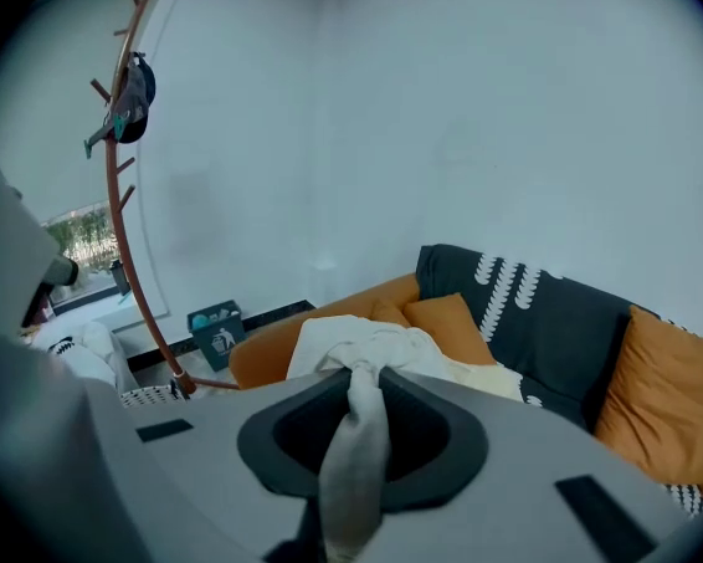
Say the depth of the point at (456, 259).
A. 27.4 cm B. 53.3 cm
B. 53.3 cm
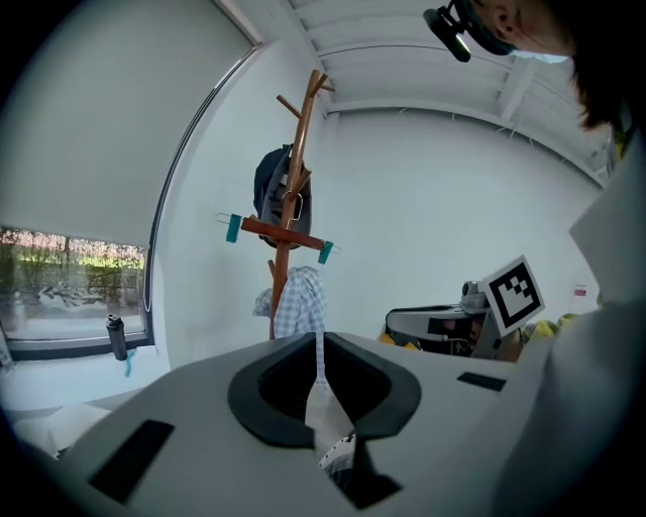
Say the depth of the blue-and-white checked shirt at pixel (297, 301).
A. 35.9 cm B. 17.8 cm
A. 35.9 cm
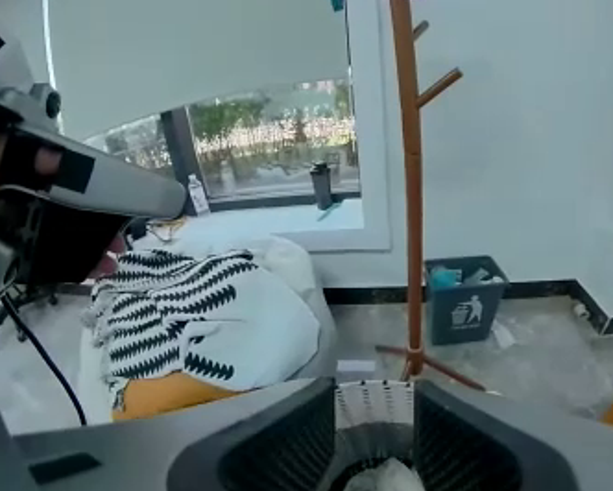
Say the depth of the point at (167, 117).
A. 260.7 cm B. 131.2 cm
B. 131.2 cm
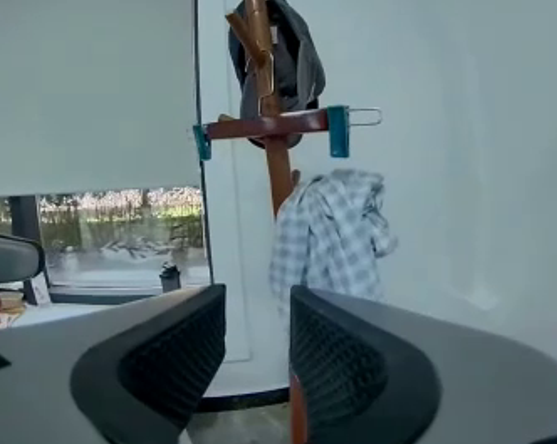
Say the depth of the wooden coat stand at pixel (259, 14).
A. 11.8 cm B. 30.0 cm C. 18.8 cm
B. 30.0 cm
